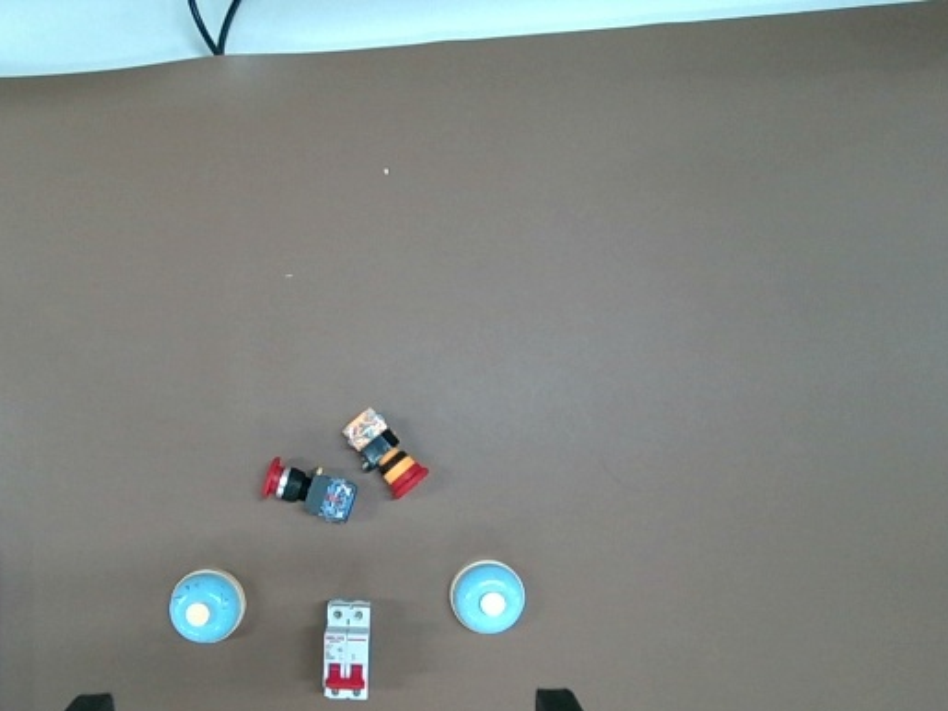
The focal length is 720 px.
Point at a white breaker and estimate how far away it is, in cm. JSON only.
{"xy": [350, 617], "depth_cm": 58.9}
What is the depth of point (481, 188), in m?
0.634
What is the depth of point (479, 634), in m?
0.628
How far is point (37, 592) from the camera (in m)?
0.636
